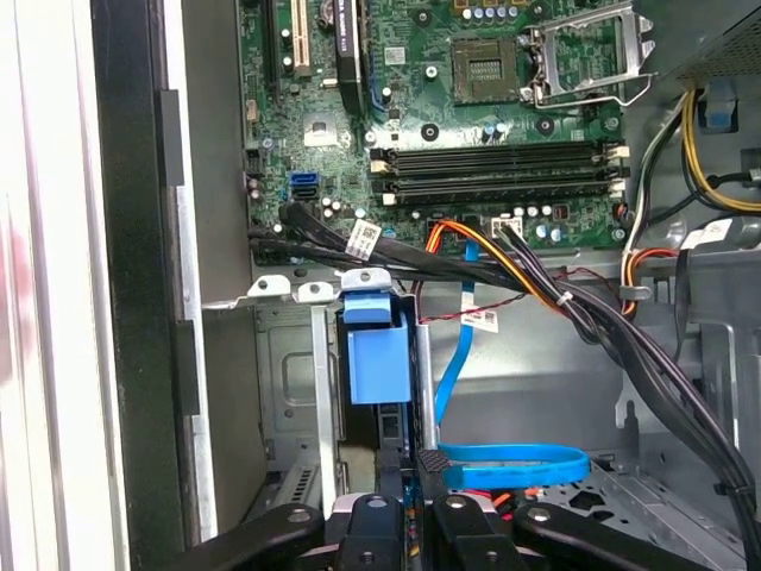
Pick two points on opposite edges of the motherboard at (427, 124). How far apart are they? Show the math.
Physical size ≈ 24.1 cm
Endpoints: (245, 124), (621, 124)
Size in the image = 621 − 245 = 376 px
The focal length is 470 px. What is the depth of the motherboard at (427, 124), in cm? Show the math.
Distance from the camera = focal length × physical size ÷ size in the image = 470 × 24.1 ÷ 376 = 30.1 cm
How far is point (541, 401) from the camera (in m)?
0.323
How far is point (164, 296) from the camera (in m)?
0.149
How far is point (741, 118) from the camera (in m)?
0.311
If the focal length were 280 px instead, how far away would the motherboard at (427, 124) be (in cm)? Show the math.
Distance from the camera = focal length × physical size ÷ size in the image = 280 × 24.1 ÷ 376 = 17.9 cm
